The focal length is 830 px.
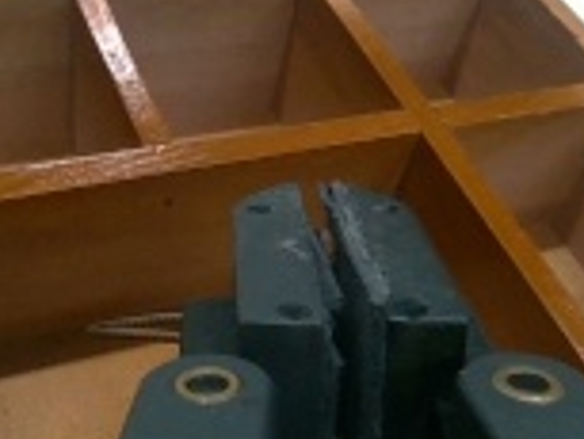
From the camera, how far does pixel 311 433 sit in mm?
83

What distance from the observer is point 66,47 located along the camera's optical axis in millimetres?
209

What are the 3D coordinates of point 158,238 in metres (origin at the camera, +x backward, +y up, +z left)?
(-0.177, -0.004, 0.029)

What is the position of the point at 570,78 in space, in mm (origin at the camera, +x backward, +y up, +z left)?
(-231, 38, -75)

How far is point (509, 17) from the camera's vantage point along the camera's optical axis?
0.813 ft

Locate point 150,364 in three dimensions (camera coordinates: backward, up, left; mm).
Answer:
(-192, -34, 33)

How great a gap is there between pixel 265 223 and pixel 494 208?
8.6cm

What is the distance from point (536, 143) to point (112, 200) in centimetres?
10.8

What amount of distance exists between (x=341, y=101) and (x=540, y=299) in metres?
0.078

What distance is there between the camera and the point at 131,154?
16.7 cm

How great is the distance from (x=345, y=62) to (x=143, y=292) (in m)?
0.078

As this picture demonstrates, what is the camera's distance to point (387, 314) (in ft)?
0.269

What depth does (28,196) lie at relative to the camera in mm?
155

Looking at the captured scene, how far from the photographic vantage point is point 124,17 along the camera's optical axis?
0.693ft

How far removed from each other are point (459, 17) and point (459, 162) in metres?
0.089

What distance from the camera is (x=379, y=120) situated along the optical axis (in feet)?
0.619

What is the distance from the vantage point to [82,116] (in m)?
0.213

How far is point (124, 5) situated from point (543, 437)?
17.0 centimetres
